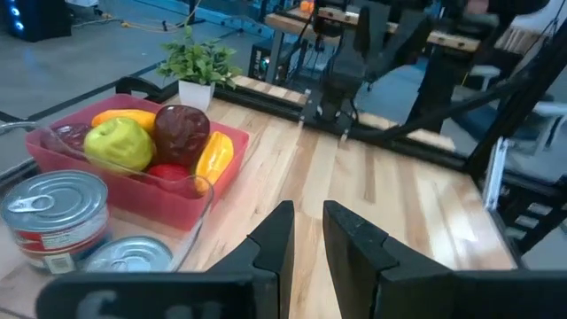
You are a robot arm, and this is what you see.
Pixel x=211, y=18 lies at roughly 4.31 meters from the camera.
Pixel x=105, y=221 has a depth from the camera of 0.31 meters.
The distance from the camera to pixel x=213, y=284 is 0.04 meters.
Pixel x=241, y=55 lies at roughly 3.42 meters from the camera.
